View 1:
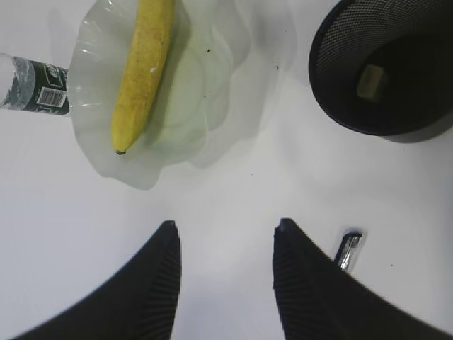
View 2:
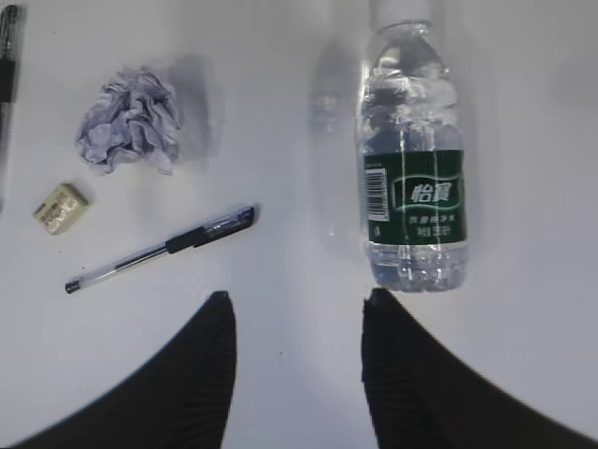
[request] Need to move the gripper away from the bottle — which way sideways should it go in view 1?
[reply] right
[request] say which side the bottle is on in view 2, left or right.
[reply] right
